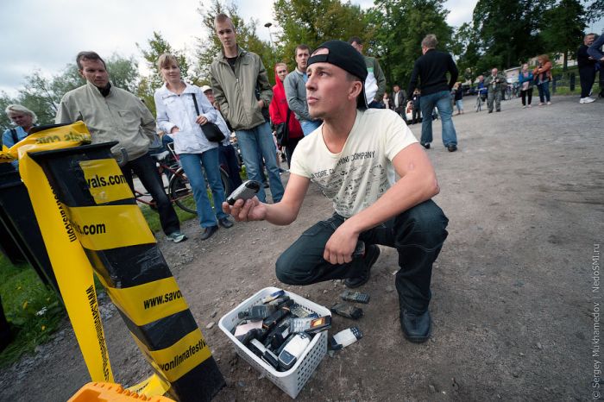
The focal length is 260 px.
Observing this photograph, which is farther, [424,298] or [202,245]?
[202,245]

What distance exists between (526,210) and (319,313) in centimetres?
264

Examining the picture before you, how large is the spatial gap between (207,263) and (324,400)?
2.31 meters

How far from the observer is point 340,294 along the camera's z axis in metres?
2.23

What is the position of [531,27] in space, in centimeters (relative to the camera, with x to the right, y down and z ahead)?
(3344, -2538, 3797)

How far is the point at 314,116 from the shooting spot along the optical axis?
5.79 feet

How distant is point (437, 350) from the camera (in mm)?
1584

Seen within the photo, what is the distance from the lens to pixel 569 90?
13.9 meters

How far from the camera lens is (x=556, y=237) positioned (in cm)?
234

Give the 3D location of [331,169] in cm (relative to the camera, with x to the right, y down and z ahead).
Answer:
(21, -22, 185)

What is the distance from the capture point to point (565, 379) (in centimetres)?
131

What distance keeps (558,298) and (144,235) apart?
260cm

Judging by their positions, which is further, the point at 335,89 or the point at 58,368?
the point at 58,368

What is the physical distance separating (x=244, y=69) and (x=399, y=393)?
4.06m

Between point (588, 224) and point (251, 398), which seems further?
point (588, 224)

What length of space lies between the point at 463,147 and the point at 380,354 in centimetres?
558

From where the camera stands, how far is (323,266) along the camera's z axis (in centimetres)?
188

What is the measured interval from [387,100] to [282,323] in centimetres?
1804

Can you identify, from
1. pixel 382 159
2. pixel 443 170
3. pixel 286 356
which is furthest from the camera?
pixel 443 170

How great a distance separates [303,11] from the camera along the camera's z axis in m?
17.2

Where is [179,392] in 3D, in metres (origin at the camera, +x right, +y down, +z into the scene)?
(-0.66, 1.04, 1.41)

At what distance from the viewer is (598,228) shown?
2334mm

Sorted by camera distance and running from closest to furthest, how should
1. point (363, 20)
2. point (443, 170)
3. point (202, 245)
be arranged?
point (202, 245) → point (443, 170) → point (363, 20)
